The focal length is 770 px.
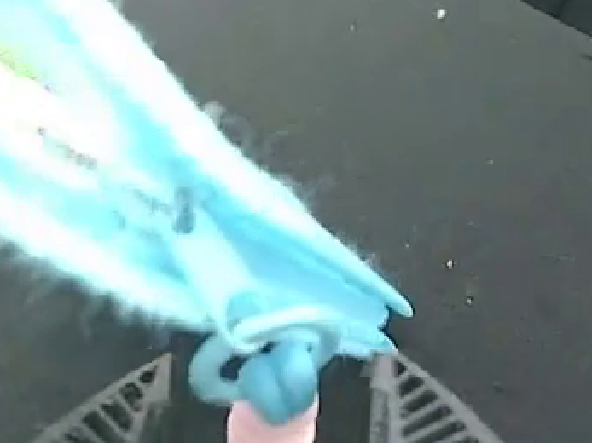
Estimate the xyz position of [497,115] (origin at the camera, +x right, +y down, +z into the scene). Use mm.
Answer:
(96, -51, 381)

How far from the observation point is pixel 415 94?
1.259ft

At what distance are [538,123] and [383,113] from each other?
7.6cm

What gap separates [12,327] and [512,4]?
331 millimetres

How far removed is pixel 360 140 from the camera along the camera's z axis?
35.4 cm

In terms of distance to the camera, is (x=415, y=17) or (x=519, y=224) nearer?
(x=519, y=224)

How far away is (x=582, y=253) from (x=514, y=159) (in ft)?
0.187

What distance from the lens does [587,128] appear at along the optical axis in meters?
0.384

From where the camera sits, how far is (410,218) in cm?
32.6

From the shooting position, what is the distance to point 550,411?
0.891ft

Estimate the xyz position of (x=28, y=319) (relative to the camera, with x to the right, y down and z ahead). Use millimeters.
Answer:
(-94, 34, 265)

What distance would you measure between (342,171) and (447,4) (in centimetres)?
15.6

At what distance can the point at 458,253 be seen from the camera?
1.036 feet

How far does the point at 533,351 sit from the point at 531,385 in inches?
0.59

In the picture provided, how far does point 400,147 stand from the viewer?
355 millimetres

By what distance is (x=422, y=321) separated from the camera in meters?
0.290

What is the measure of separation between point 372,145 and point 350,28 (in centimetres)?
9.0

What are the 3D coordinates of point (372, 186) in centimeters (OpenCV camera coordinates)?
(3.3, -1.5, 33.5)

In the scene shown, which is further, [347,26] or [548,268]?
[347,26]

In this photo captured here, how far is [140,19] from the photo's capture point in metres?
0.394
